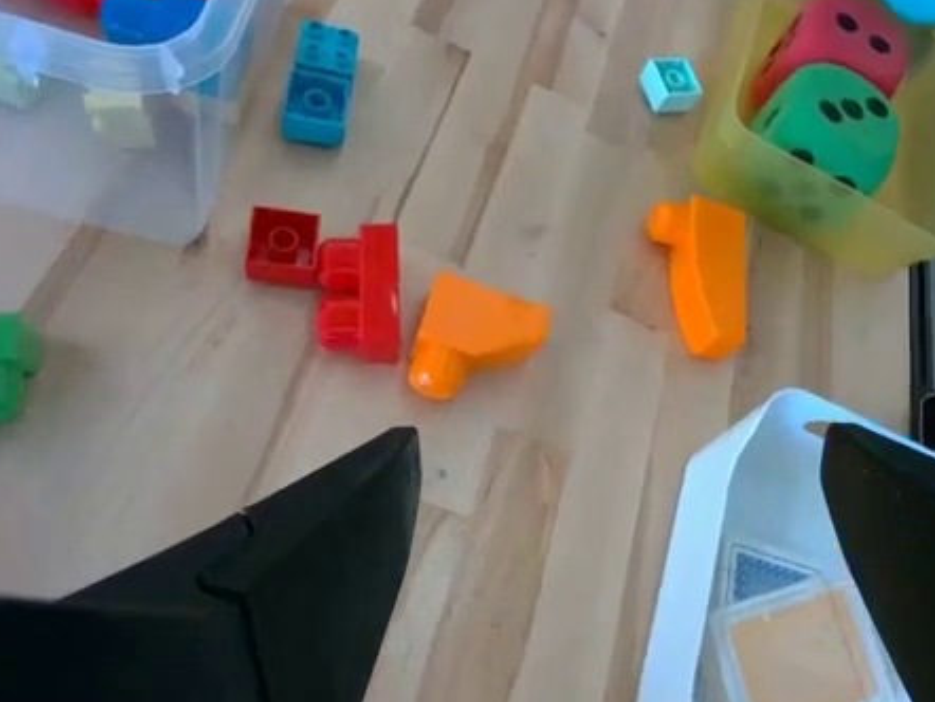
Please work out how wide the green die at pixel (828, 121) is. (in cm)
8.4 cm
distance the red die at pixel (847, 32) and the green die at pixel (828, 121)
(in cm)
9.0 cm
